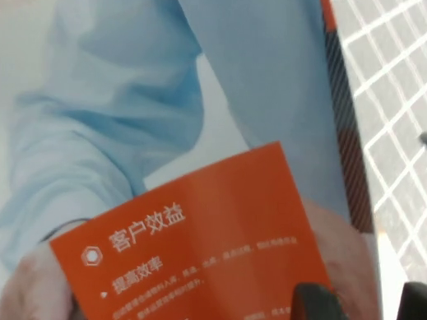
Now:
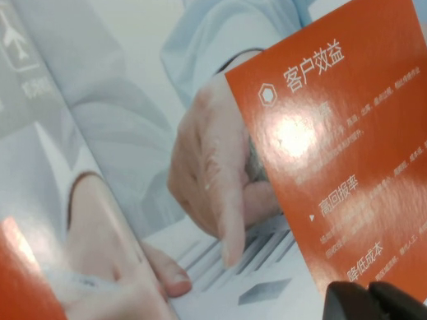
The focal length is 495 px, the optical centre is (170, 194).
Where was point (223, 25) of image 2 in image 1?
[48, 203]
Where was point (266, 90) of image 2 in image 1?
[90, 251]
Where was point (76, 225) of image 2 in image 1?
out of view
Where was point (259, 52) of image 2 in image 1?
[84, 221]
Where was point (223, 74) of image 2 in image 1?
[47, 242]
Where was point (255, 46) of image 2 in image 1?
[81, 217]
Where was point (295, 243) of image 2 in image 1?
out of view
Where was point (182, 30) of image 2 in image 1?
[8, 210]
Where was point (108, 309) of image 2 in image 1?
out of view
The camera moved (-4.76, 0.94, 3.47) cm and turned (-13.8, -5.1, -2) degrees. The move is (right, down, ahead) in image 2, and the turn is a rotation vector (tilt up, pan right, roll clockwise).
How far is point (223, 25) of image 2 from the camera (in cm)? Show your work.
Same point in image 1: (48, 203)
Lens distortion: small
With the camera's turn undone = (48, 203) rotated by (13.8, 5.1, 2) degrees = (93, 79)
Disparity in x = 93 - 223 = -130 px
Pixels from centre = 93 - 170 = -77 px
Depth = (focal length × move right - pixels from centre × move ahead) / disparity = (495 × (-4.76) - (-77) × 3.47) / (-130) = (-2356.2 - (-267.19)) / (-130) = -2089.01 / (-130) = 16.1 cm
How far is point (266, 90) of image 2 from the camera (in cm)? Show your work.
Same point in image 1: (90, 251)
Lens distortion: small
With the camera's turn undone = (90, 251) rotated by (13.8, 5.1, 2) degrees = (135, 129)
Disparity in x = 135 - 266 = -131 px
Pixels from centre = 135 - 170 = -35 px
Depth = (focal length × move right - pixels from centre × move ahead) / disparity = (495 × (-4.76) - (-35) × 3.47) / (-131) = (-2356.2 - (-121.45)) / (-131) = -2234.75 / (-131) = 17.1 cm
